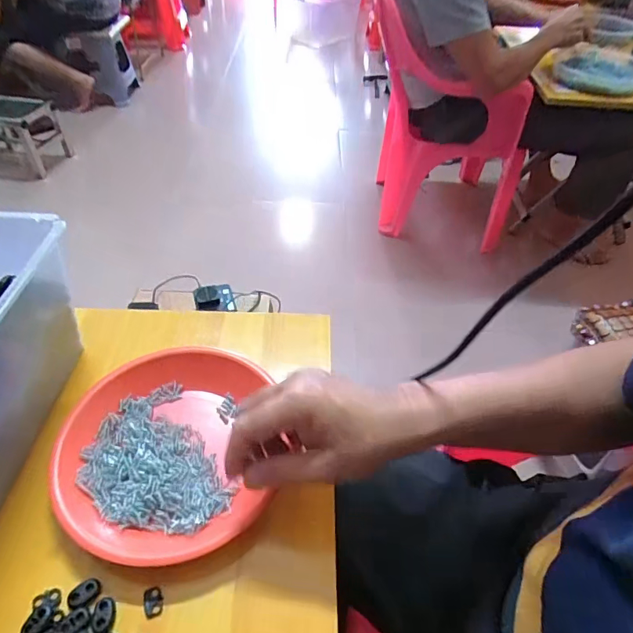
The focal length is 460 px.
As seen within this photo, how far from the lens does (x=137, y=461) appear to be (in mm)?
387

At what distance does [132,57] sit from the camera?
7.883 ft

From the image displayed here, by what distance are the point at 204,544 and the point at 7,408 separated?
0.631 ft

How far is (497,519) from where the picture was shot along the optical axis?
41.3 cm

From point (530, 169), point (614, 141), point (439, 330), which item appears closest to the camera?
point (614, 141)

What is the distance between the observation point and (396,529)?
0.42m

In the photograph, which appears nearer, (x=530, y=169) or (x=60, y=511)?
(x=60, y=511)

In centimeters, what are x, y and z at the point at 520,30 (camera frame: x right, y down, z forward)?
(65.3, -91.3, 146.0)

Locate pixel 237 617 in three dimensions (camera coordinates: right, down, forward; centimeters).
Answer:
(-5.5, 21.1, 31.9)

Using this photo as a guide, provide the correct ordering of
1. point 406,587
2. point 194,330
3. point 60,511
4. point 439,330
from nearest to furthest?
point 60,511 → point 406,587 → point 194,330 → point 439,330

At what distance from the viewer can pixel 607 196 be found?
1.25 m

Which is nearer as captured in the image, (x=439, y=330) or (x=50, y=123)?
(x=439, y=330)

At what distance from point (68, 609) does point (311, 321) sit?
0.34 m

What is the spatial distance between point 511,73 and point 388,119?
0.41 metres

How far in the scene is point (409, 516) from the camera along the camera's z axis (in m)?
0.43

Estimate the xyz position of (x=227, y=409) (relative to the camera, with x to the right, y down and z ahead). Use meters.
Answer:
(-0.084, 0.087, 0.429)

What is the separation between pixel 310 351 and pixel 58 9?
217.0 centimetres

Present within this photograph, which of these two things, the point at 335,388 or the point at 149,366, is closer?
the point at 335,388

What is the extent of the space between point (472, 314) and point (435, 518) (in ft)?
3.55

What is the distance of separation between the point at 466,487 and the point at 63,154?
1897 mm

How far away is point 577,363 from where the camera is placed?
0.36 meters

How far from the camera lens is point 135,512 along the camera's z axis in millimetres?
358

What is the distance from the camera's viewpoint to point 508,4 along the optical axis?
1336mm
